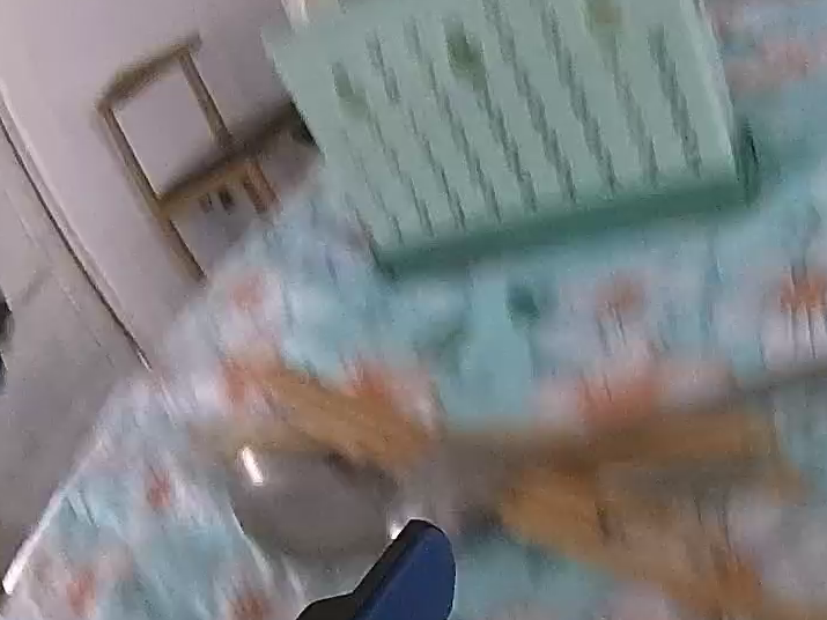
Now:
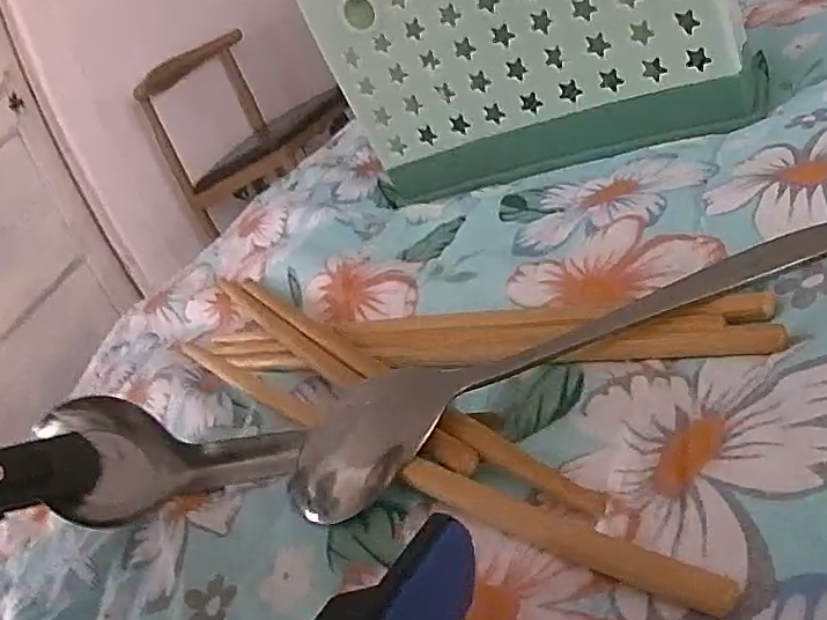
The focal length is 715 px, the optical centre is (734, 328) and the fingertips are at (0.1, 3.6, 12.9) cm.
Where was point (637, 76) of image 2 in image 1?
[635, 179]
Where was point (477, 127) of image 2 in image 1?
[476, 221]
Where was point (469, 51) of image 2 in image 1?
[465, 144]
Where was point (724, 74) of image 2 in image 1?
[719, 178]
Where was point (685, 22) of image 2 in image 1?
[681, 125]
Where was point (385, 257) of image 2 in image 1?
[401, 357]
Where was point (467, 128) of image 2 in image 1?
[467, 222]
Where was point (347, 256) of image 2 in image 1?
[361, 351]
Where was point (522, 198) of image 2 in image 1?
[528, 297]
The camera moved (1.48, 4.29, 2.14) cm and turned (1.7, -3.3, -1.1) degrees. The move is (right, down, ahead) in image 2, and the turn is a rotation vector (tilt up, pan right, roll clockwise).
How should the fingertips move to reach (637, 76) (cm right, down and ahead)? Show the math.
In image 1: (635, 179)
Lens distortion: small
Corrected for the turn = (635, 179) rotated by (-1.7, 3.3, 1.1) degrees = (680, 200)
Disparity in y = 200 - 76 = 124 px
Pixels from centre = 200 - 328 = -128 px
Depth = (focal length * move down - pixels from centre * move ahead) / disparity = (715 * 4.29 - (-128) * 2.14) / 124 = (3067.35 - (-273.92)) / 124 = 3341.27 / 124 = 26.9 cm
Right of the camera ~ -3.8 cm
Down from the camera ~ -10.0 cm
From the fingertips = (right, down, depth) - fingertips = (-3.8, -10.0, 26.9) - (0.1, 3.6, 12.9) = (-3.9, -13.6, 14.0) cm
If I closed now, would that point be between the fingertips? no
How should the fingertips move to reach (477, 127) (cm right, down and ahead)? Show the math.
In image 1: (476, 221)
Lens distortion: too large to triangulate
Depth by eye ~ 29.1 cm
Right of the camera ~ -11.3 cm
Down from the camera ~ -8.8 cm
From the fingertips = (right, down, depth) - fingertips = (-11.3, -8.8, 29.1) - (0.1, 3.6, 12.9) = (-11.4, -12.4, 16.2) cm
If I closed now, would that point be between the fingertips? no
